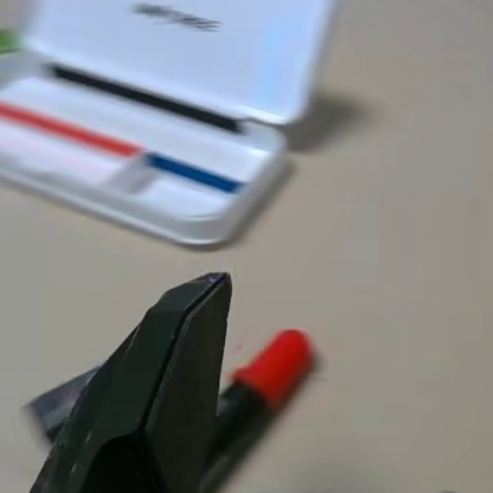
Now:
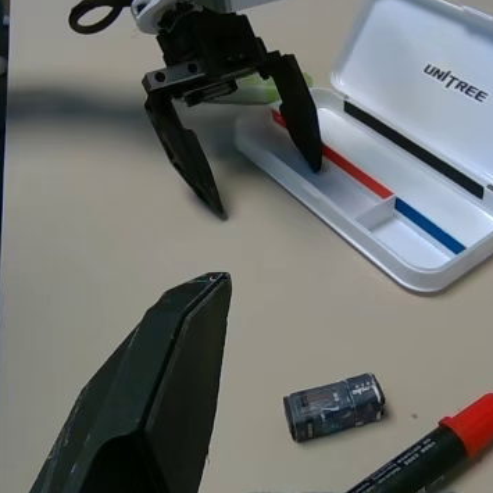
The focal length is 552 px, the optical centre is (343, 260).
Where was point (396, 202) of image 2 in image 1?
[148, 158]
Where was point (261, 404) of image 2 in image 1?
[4, 421]
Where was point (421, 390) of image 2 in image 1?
hidden
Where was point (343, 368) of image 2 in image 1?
[109, 351]
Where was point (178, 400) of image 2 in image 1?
on the gripper
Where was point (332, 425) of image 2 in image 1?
hidden
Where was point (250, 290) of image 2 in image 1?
out of view
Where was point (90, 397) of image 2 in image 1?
on the gripper
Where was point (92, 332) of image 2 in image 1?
out of view
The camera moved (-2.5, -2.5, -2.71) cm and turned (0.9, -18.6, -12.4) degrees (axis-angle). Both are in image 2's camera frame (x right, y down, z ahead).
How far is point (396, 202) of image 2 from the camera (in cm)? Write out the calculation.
In image 1: (148, 158)
Lens distortion: small
Corrected for the turn = (148, 158) rotated by (-0.9, 18.6, 12.4) degrees = (357, 153)
Disparity in y = 153 − 202 = -49 px
Pixels from centre = 153 − 260 = -107 px
Depth = (focal length × move down − pixels from centre × move ahead) ÷ disparity = (552 × (-2.5) − (-107) × (-2.71)) ÷ (-49) = (-1380 − 289.97) ÷ (-49) = -1669.97 ÷ (-49) = 34.1 cm
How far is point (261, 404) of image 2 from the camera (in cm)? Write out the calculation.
In image 1: (4, 421)
Lens distortion: small
Corrected for the turn = (4, 421) rotated by (-0.9, 18.6, 12.4) degrees = (191, 359)
Disparity in x = 191 − 261 = -70 px
Pixels from centre = 191 − 343 = -152 px
Depth = (focal length × move right − pixels from centre × move ahead) ÷ disparity = (552 × (-2.5) − (-152) × (-2.71)) ÷ (-70) = (-1380 − 411.92) ÷ (-70) = -1791.92 ÷ (-70) = 25.6 cm
